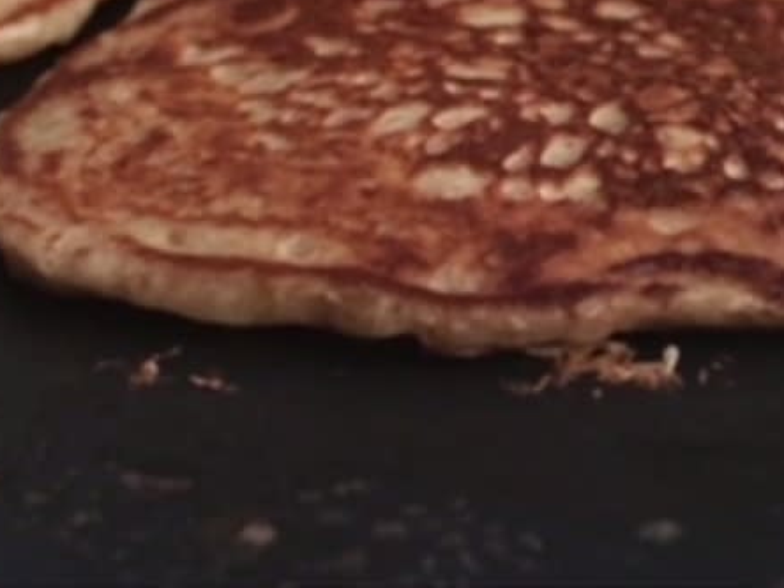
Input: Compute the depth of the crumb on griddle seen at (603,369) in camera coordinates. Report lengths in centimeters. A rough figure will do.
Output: 50cm
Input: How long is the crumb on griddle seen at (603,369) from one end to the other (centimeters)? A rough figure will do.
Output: 2cm
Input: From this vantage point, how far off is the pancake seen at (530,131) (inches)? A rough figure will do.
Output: 21in
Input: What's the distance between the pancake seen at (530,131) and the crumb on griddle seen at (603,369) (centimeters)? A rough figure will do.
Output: 4cm
